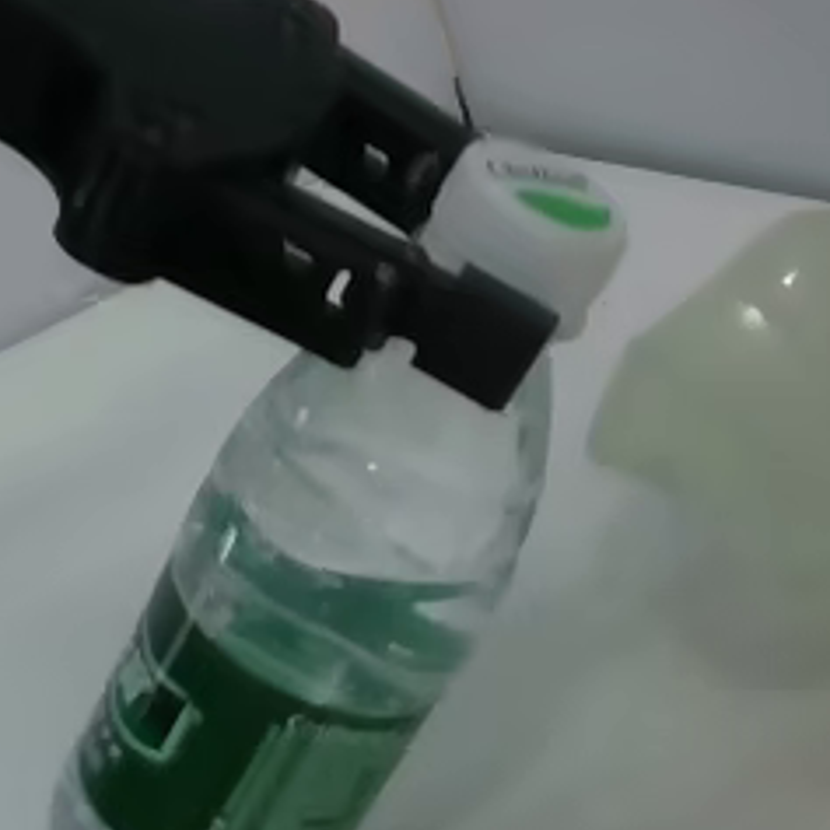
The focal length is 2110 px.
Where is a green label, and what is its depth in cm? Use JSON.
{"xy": [236, 789], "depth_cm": 40.1}
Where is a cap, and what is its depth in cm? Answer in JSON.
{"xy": [527, 218], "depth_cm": 35.4}
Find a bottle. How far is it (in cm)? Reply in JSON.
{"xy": [337, 572], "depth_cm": 37.4}
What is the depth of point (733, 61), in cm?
72.0
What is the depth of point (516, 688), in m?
0.512
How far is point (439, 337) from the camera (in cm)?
35.3
